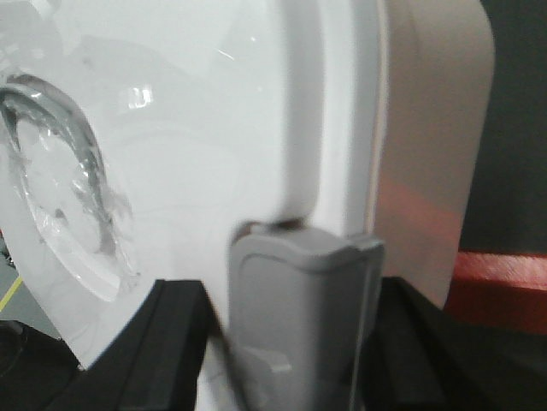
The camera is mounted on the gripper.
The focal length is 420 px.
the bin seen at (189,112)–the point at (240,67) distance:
2 centimeters
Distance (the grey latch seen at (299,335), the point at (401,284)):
3 centimeters
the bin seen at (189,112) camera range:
9 centimeters
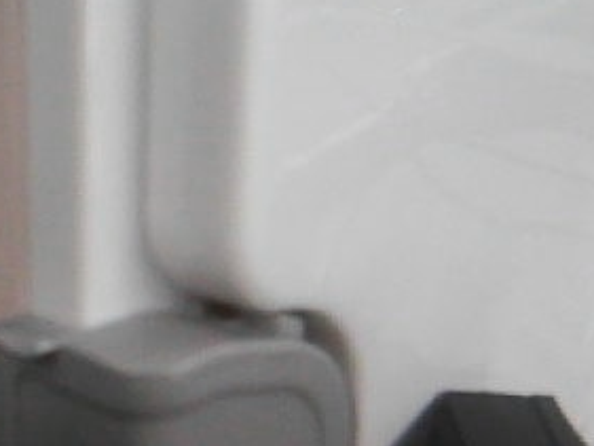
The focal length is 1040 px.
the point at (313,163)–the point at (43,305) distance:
3 centimeters
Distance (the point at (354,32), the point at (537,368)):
7 centimeters
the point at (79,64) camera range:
9 centimeters
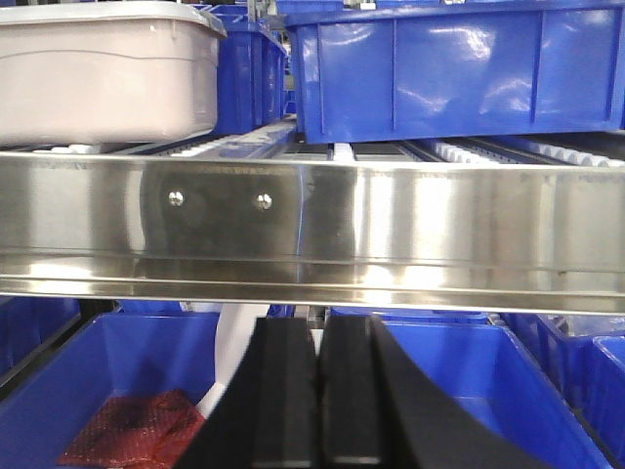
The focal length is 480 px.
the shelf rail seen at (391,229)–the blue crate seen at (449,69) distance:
39 centimeters
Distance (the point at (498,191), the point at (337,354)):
23 centimeters
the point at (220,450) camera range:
7 centimeters
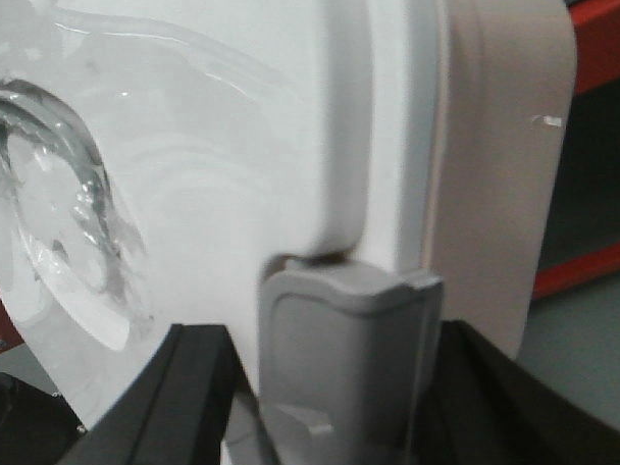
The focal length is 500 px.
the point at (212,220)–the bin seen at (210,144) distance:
2 centimeters
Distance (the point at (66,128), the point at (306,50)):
10 centimeters
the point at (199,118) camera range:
11 centimeters
